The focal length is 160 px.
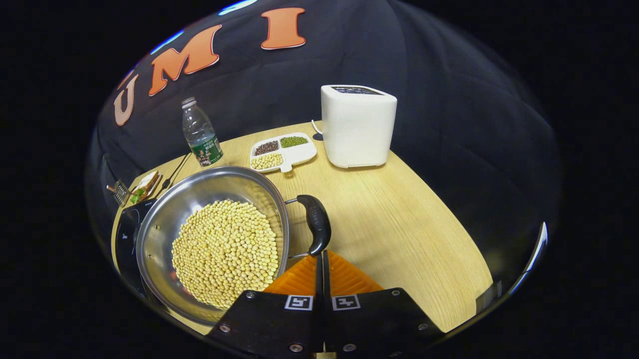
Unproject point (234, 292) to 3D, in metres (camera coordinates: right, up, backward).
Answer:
(-0.105, -0.151, -0.128)

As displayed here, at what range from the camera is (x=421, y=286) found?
0.395 feet

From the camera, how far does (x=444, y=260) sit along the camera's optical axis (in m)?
0.138

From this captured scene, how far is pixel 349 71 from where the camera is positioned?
0.479 meters

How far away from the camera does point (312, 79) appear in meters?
0.483

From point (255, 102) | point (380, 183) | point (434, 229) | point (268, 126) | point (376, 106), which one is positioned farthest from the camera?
point (268, 126)

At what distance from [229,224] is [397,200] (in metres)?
0.260

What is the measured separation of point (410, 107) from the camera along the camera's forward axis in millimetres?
530

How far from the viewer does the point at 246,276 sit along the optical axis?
146 mm

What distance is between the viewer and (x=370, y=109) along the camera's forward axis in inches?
8.20

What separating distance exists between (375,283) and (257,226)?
0.170 metres

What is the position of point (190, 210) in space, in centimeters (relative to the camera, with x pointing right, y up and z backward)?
(-23.7, -5.6, -21.5)

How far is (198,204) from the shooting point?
22.4 centimetres

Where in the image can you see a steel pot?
(164, 219)

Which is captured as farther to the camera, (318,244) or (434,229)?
(434,229)

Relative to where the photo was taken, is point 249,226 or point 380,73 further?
point 380,73

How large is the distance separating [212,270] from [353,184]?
0.876ft

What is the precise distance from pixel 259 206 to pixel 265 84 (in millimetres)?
513
